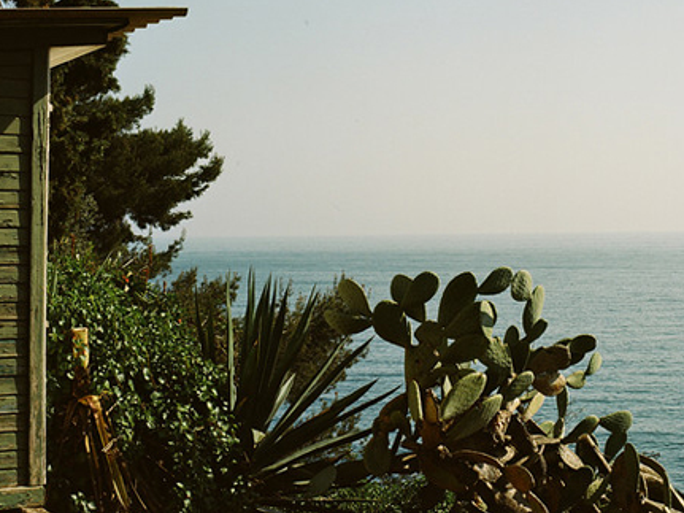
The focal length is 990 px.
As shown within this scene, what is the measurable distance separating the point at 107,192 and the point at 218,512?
20585 mm

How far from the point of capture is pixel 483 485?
428 centimetres

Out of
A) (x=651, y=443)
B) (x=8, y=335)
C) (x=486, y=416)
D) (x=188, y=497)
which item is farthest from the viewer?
(x=651, y=443)

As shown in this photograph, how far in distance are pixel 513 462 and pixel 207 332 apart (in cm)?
423

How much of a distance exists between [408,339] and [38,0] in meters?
16.1

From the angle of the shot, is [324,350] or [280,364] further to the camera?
[324,350]

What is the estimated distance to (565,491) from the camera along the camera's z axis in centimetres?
445

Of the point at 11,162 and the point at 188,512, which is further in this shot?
the point at 188,512

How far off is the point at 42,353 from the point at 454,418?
2.22 m

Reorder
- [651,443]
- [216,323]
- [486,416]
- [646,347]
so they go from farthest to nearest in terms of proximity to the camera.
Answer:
1. [646,347]
2. [651,443]
3. [216,323]
4. [486,416]

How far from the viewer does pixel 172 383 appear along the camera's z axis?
23.1 ft

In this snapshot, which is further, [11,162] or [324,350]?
[324,350]

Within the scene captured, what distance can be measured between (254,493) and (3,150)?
10.2 feet

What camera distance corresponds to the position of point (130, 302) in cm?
800

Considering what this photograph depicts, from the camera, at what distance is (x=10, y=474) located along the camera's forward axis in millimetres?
5100

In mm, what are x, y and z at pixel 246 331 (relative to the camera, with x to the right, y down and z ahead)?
(-732, 574, 7667)

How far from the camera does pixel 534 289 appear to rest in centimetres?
498

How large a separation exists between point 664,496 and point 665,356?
7105 centimetres

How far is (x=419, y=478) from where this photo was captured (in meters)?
8.88

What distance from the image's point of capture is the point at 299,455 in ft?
23.2

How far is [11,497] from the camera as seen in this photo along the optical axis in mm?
5070

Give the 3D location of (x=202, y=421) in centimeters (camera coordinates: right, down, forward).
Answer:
(-96, 114, 688)

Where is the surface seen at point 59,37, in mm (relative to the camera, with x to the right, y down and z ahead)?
(-1466, -1138, 5174)
